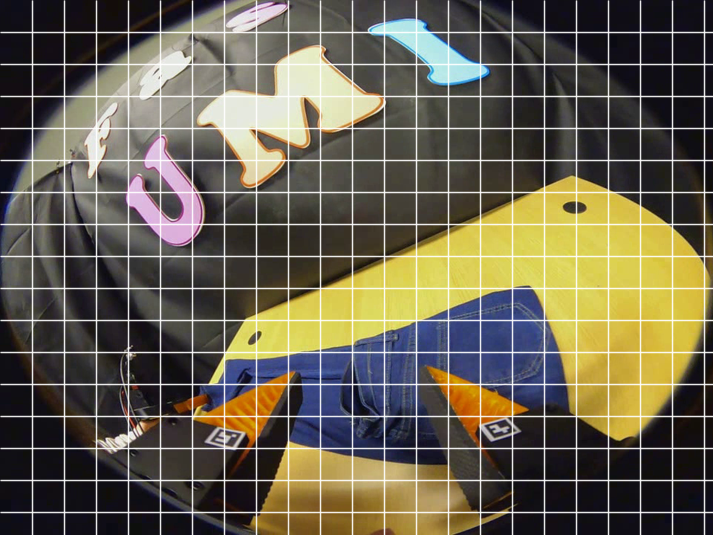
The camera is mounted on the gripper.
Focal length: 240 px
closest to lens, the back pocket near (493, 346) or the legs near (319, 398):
back pocket
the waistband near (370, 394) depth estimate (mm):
254
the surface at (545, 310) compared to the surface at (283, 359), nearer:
surface at (545, 310)
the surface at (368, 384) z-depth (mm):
262
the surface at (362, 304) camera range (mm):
510
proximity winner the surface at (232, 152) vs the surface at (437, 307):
surface at (437, 307)
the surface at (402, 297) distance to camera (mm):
456
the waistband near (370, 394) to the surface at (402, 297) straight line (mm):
241
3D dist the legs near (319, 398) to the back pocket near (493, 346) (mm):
259
